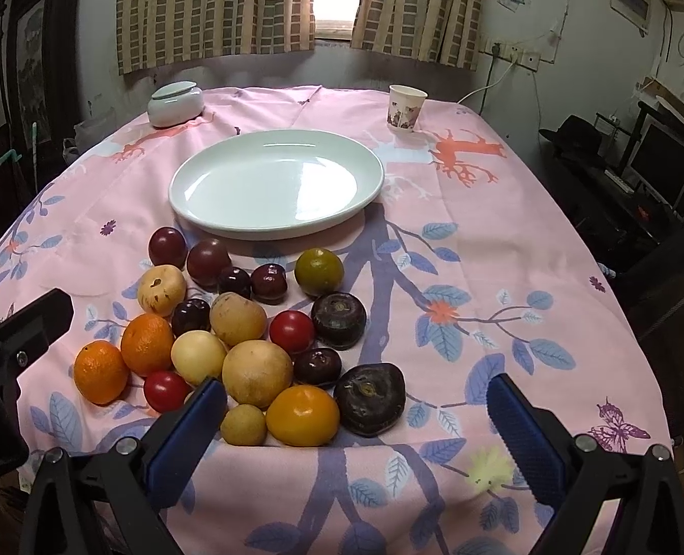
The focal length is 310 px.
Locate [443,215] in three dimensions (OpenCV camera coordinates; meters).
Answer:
(0.117, -0.073, 0.347)

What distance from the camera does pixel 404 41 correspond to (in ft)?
2.79

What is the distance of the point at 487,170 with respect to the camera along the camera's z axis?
0.44 metres

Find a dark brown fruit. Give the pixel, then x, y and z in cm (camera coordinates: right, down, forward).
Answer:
(369, 398), at (1.6, 7.3, 17.7)

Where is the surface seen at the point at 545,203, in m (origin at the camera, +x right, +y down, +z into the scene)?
(0.309, -0.117, 0.397)

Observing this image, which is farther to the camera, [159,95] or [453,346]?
[159,95]

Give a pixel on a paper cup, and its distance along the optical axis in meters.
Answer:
(405, 108), 0.509 meters

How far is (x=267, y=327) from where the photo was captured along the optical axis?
230 mm

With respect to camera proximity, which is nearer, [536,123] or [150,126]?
[150,126]

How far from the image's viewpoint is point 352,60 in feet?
3.40

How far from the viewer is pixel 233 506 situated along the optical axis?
12.2 cm

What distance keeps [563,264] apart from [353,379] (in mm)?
283

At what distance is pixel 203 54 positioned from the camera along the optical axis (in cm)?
92.6

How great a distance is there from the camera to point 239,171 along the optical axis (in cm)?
39.3

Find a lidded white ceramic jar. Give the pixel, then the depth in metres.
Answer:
(176, 104), 0.536 metres

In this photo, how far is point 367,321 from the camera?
244mm

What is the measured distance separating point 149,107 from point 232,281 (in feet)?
1.99

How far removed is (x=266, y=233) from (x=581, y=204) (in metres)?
1.10

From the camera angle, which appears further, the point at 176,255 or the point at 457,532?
the point at 176,255

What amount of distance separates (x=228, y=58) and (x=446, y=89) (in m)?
0.93

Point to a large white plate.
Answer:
(363, 196)
